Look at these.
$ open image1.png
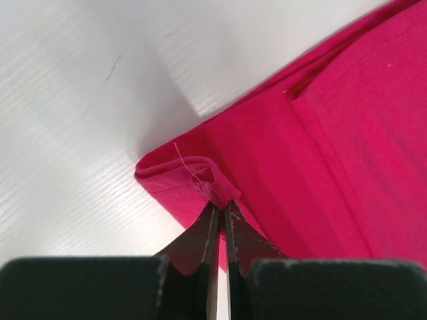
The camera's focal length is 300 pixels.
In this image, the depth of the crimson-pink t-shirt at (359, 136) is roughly 8.4 inches.
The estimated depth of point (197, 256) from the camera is 3.0 inches.
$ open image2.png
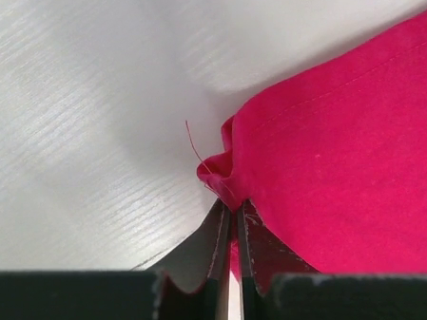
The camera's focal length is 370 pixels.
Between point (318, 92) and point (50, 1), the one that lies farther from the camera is point (318, 92).
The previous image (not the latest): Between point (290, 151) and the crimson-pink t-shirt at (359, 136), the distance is 2.2 inches.
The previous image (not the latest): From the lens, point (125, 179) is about 7.6 inches away.
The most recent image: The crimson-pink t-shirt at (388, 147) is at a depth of 6.4 inches.
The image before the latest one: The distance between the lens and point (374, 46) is 7.3 inches.
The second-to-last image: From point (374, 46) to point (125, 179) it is 7.2 inches.
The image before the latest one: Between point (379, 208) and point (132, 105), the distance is 8.7 inches.
